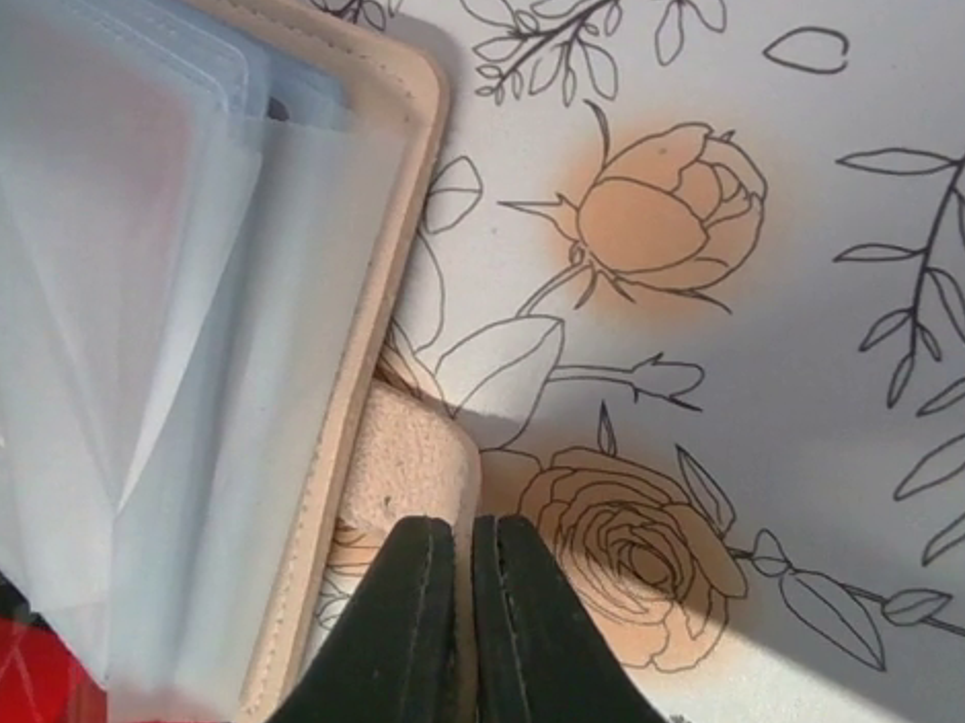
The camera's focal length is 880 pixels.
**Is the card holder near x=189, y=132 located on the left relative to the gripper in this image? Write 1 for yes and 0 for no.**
1

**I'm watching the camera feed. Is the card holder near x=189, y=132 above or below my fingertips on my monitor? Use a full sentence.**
In the picture, the card holder near x=189, y=132 is above the fingertips.

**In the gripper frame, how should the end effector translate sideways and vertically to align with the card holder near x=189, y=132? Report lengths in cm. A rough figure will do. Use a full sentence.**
To line the gripper up with the card holder near x=189, y=132 in its own frame, it should move 3 centimeters left and 4 centimeters up.

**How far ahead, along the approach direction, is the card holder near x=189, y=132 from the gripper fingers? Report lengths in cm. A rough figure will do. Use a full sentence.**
For the fingertips to be even with the card holder near x=189, y=132, the arm must advance 2 centimeters.

